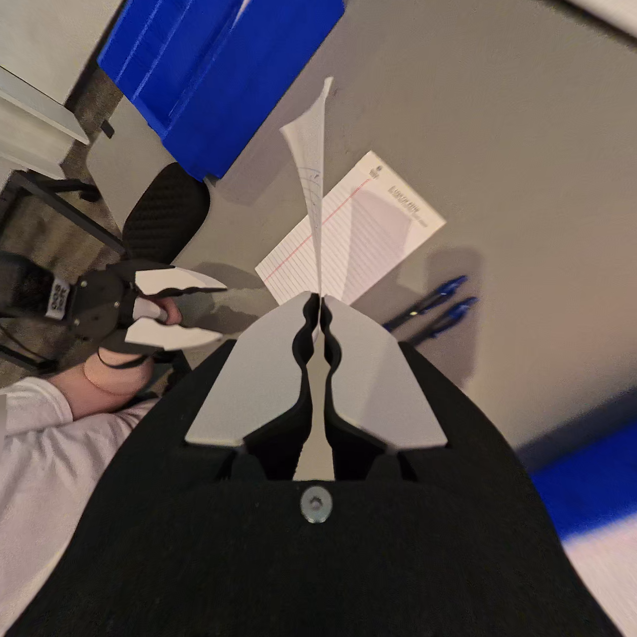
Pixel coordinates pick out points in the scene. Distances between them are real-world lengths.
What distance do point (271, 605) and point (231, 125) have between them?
0.444 metres

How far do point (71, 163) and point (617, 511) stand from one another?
303.6 centimetres

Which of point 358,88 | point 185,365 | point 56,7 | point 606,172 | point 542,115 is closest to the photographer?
point 606,172

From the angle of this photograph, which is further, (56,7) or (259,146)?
(56,7)

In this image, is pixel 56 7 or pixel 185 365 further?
pixel 56 7

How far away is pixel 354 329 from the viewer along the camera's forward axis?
0.328 ft

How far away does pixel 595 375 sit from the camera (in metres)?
0.226

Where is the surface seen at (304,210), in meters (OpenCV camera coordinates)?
(-0.018, -0.140, 0.347)

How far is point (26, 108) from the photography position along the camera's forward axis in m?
1.636

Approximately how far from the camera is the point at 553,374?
23.7 centimetres

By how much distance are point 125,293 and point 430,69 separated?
40.7 centimetres

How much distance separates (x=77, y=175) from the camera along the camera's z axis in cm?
196.4

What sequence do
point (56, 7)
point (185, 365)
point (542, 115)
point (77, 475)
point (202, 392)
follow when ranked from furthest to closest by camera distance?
1. point (56, 7)
2. point (185, 365)
3. point (77, 475)
4. point (542, 115)
5. point (202, 392)

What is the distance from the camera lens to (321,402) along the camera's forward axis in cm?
32.2

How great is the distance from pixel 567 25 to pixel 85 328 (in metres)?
0.542

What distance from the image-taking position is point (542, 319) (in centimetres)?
24.3

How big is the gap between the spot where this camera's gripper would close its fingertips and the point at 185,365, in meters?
0.509

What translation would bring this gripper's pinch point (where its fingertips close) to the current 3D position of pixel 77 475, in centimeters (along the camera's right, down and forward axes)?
(-32.2, 22.1, 21.5)

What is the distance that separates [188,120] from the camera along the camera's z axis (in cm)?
31.1

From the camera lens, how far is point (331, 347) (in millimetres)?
95

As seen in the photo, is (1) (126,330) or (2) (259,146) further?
(2) (259,146)

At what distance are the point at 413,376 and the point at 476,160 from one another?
29.2cm

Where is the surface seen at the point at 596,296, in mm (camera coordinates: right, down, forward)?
(238, -19, 229)

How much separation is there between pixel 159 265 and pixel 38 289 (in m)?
0.094

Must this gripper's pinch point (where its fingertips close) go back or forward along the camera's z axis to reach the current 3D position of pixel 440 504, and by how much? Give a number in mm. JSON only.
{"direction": "back", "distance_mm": 94}

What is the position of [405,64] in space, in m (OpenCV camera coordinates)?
(0.100, -0.290, 0.305)

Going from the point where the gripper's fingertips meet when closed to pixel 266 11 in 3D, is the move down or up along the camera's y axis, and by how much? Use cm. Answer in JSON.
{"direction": "up", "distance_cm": 31.3}
